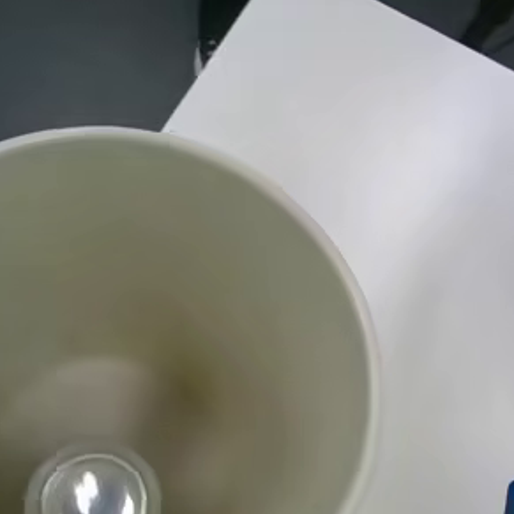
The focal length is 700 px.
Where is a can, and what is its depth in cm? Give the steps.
Location: (101, 511)
Endpoints: (23, 512), (159, 512)
Size in pixels = 159 - 23 = 136 px
Actual size ≈ 7.7 cm
Depth = focal length · actual size / size in pixels = 700 · 7.7 / 136 = 39.6 cm
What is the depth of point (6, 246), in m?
0.327
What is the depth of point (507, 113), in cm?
69.9
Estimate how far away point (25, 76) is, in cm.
146.3
